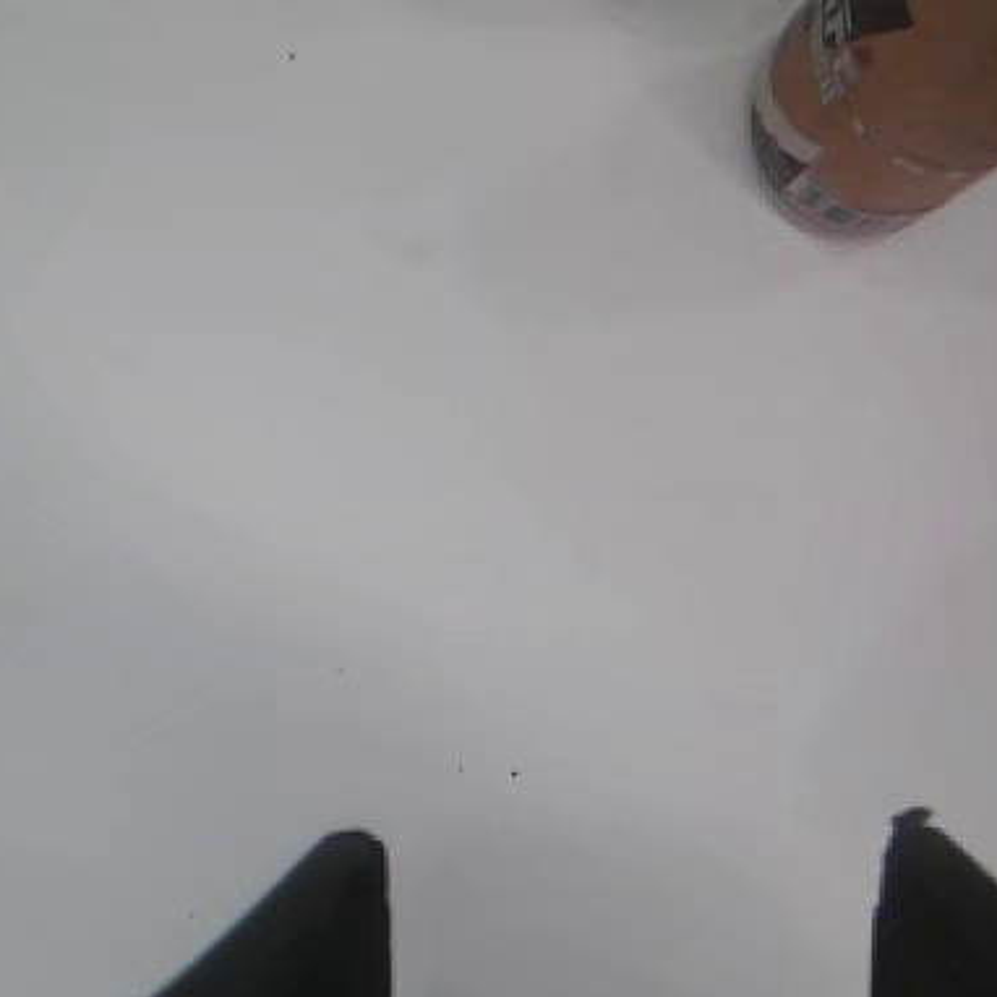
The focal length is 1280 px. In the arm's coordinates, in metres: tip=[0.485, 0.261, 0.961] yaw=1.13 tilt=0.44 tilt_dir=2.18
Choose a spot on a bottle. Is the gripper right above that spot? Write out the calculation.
Bottle: pixel (886, 103)
Spot straight below the gripper: (438, 716)
Gap right in the image ~ 0.083 m
Gap up in the image ~ 0.132 m
Image right, in the arm's axes = (cos(yaw), sin(yaw)) = (cos(1.13), sin(1.13)) = (0.427, 0.904)
Image up, in the arm's axes = (-sin(yaw), cos(yaw)) = (-0.904, 0.427)
Move = gap right * image right + gap up * image up = 0.083 * (0.427, 0.904) + 0.132 * (-0.904, 0.427) = (-0.084, 0.131) m
Target = tip + move = (0.485, 0.261) + (-0.084, 0.131) = (0.401, 0.392) m
Distance to move = sqrt((-0.084)**2 + 0.131**2) = 0.156 m
Lined up (within 0.02 m)? 0.156 >= 0.02, so no
